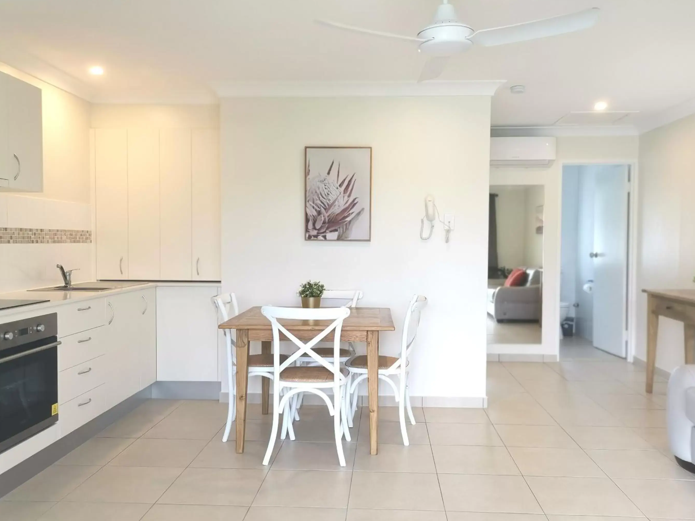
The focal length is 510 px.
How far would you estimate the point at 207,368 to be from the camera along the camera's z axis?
4.07 metres

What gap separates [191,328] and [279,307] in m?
1.44

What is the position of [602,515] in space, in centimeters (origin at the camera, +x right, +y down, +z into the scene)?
(115, 116, 227)

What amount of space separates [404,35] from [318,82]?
105 cm

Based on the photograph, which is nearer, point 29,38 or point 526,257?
point 29,38

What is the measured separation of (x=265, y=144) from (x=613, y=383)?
364 centimetres

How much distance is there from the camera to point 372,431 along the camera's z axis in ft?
9.78

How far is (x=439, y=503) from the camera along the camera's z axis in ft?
7.87

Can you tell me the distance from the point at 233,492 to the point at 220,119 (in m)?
2.82

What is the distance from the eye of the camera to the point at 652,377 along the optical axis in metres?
4.17

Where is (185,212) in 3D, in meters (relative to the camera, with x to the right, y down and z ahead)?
(-1.32, -0.39, 4.20)

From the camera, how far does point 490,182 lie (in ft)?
17.7

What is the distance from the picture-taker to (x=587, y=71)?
3.41 metres

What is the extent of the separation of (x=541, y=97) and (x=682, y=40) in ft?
4.05

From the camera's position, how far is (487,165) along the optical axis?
3.76 m

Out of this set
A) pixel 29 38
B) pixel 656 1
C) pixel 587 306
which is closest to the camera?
pixel 656 1

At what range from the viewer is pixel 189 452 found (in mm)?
3032

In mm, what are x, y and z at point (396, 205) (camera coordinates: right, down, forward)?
(370, -410, 3832)

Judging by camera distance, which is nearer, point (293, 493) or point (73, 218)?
point (293, 493)

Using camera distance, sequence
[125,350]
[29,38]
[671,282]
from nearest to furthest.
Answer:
[29,38]
[125,350]
[671,282]

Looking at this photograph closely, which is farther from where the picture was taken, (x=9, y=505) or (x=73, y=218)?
(x=73, y=218)

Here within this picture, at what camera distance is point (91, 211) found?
4217mm

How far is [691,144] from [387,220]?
8.84 ft
